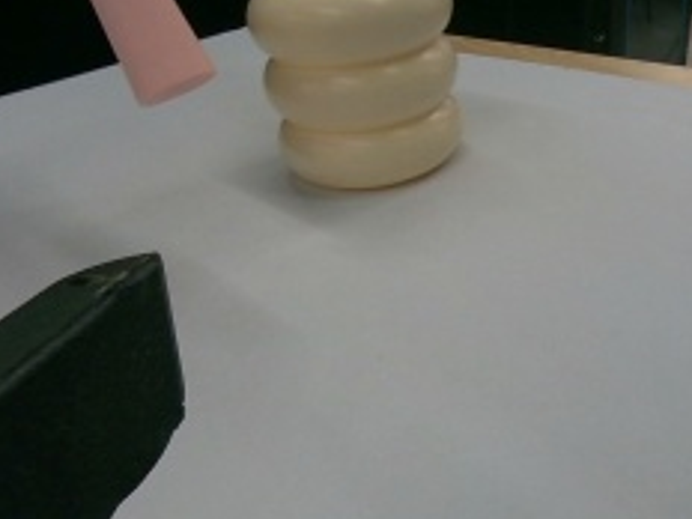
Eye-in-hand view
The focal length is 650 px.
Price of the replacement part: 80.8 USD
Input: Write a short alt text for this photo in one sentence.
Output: A cream-coloured tiered object stands on a pale surface, with a pink object and a dark gripper finger at the left.
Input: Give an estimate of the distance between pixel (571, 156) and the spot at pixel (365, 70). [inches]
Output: Approx. 4.8 inches.
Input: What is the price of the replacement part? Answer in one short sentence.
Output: The replacement part costs 80.8 USD.
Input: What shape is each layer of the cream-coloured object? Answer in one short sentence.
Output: Each layer is rounded, like a thick ring or doughnut.
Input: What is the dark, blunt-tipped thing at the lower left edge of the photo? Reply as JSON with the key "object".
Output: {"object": "gripper finger"}
